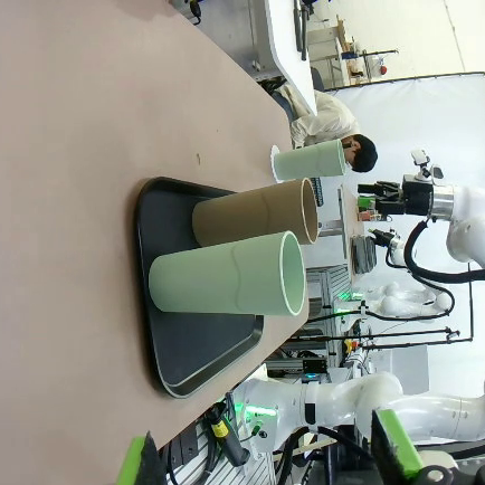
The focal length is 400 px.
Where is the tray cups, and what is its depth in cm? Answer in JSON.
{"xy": [229, 281], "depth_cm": 39.6}
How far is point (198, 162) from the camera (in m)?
0.569
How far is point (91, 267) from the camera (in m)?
0.352
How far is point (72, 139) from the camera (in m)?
0.331
